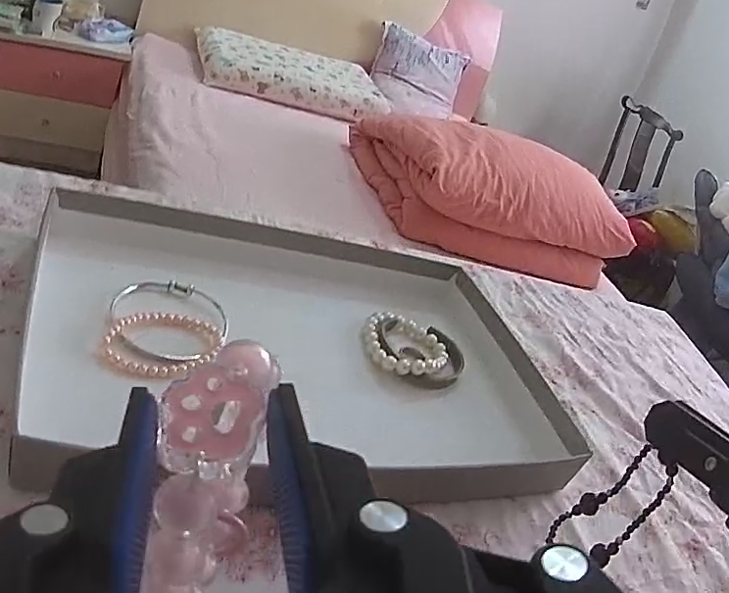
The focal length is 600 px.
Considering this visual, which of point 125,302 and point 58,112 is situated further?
point 58,112

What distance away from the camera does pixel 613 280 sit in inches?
99.51

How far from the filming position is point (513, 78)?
8.898ft

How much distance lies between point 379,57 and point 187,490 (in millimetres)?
2342

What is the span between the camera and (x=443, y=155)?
134.7 centimetres

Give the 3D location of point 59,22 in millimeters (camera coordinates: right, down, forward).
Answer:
(-986, -931, 1680)

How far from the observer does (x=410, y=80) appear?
227.8 centimetres

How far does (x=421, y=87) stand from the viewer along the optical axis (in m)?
2.311

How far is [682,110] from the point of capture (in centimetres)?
276.6

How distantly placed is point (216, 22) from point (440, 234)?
4.115 ft

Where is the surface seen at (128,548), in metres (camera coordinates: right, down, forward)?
(-0.029, 0.034, 0.070)

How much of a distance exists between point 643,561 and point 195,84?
5.625ft

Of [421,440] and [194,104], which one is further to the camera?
[194,104]

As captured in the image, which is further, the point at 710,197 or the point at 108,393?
the point at 710,197

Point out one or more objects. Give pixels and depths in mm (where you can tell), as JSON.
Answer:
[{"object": "grey tray", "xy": [355, 420], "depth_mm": 342}, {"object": "pink bead bracelet", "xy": [217, 419]}]

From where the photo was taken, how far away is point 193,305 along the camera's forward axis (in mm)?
359

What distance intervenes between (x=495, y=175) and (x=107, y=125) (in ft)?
4.186

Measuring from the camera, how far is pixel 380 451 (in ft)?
1.087
